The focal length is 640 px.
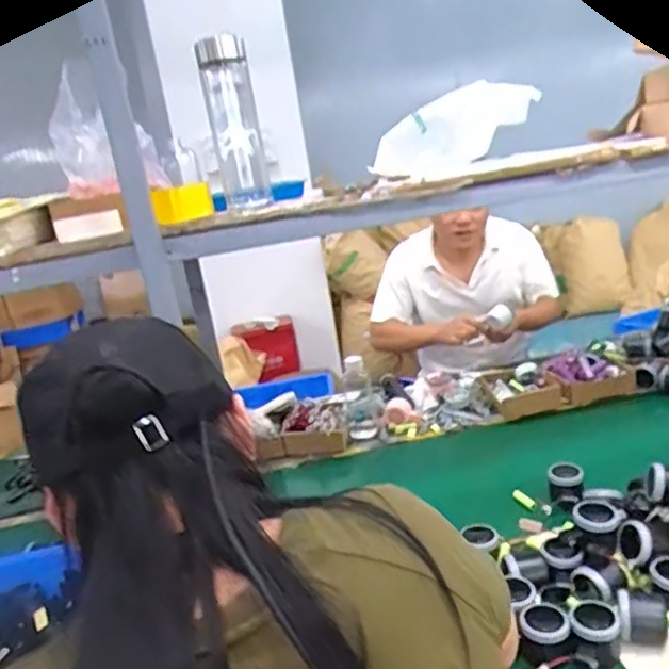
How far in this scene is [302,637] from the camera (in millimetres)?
410

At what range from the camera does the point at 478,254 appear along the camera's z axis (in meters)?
1.98

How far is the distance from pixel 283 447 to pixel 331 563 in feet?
3.41

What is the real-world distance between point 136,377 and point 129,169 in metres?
0.39

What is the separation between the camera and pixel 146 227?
0.85 meters

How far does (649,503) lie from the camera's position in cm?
100.5

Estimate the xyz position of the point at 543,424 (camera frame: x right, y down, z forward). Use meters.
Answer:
(0.482, 0.207, 1.479)

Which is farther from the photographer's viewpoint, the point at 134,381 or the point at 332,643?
the point at 134,381

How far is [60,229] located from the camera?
0.90 meters

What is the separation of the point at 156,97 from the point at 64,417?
906 millimetres

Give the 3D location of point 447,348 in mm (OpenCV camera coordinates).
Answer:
(349, 44, 1974)

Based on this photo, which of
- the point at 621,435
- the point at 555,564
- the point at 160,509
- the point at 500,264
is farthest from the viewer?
the point at 500,264

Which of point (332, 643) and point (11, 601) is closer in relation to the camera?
point (332, 643)

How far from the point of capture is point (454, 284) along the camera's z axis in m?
1.91

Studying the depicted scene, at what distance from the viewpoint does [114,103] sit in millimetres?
723

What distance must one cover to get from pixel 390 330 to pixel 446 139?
3.471 ft

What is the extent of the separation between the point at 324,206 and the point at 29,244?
40.6cm

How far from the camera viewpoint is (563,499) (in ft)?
3.67

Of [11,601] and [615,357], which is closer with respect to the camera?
[11,601]

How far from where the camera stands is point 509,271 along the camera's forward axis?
2.00m

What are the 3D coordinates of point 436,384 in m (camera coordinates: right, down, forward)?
(0.262, 0.128, 1.655)

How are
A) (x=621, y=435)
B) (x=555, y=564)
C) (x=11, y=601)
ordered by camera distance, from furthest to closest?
(x=621, y=435) > (x=11, y=601) > (x=555, y=564)

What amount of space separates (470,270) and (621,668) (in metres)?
1.36
